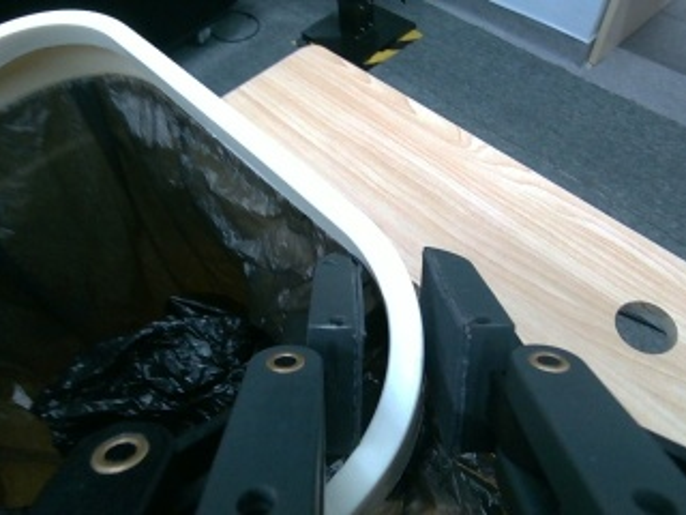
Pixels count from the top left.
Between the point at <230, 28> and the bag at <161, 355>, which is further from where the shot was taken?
The point at <230, 28> is farther.
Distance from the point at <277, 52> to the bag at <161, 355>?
About 170.1 centimetres.
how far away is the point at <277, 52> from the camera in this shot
It's about 168.7 centimetres away.
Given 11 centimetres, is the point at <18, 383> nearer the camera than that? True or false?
False.
